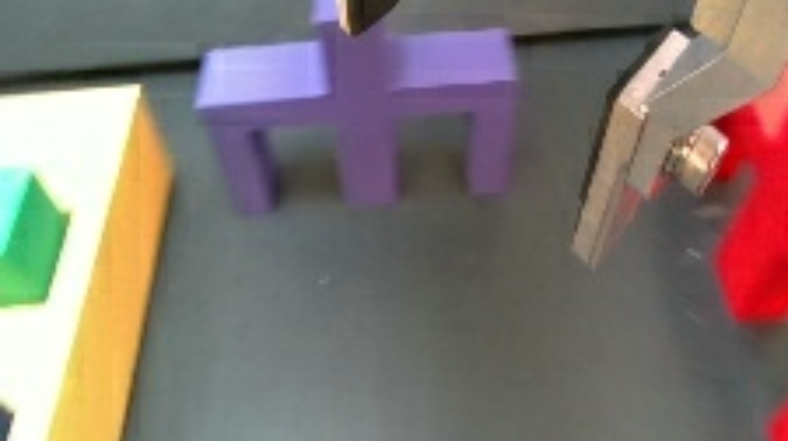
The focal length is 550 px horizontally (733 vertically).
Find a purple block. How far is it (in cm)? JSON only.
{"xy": [362, 85], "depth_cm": 26.5}
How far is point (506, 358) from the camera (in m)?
0.275
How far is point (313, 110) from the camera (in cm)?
27.2
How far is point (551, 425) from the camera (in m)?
0.258
